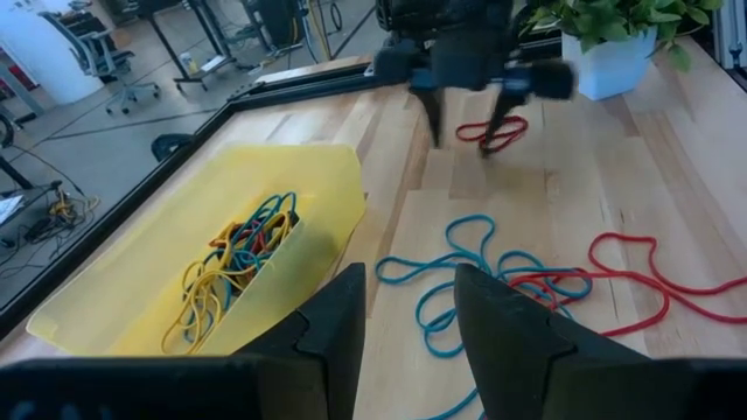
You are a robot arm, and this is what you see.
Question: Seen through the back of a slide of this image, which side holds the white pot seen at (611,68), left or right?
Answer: left

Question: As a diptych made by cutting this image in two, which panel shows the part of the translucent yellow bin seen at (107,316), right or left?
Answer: left

